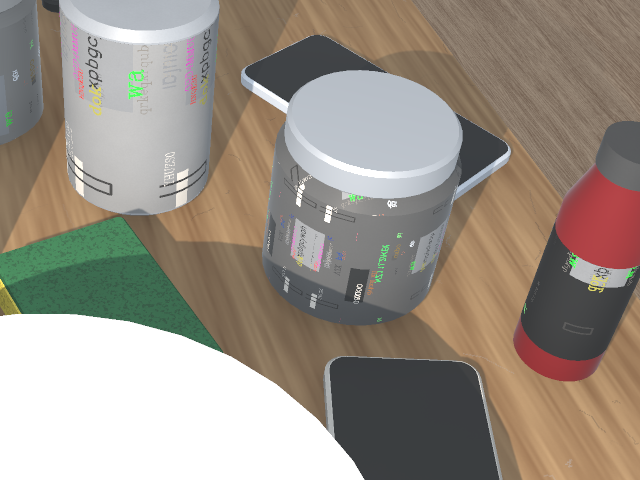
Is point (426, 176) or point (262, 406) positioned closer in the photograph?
point (262, 406)

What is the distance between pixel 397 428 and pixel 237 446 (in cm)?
12.1

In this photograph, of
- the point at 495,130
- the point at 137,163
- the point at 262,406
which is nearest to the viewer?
the point at 262,406

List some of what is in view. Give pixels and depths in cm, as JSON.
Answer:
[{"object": "jar", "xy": [360, 196], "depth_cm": 44.5}]

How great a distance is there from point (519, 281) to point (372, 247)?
0.114 meters

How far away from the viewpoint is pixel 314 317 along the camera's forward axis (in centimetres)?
50.0

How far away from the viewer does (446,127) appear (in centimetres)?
46.4

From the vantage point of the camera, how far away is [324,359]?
0.481 meters

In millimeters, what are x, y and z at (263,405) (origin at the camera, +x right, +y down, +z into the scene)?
(-17, 51, 323)

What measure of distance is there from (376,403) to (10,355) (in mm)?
177

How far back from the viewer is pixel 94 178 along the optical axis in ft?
1.708

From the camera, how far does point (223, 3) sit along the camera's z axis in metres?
0.702

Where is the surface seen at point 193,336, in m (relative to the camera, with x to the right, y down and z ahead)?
(-0.054, 0.041, 0.443)

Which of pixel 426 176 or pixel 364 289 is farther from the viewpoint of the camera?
pixel 364 289

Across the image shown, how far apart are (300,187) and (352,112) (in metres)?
0.042

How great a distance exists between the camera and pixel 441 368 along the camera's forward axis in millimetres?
475

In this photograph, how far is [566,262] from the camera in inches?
17.68

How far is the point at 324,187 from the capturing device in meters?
0.448
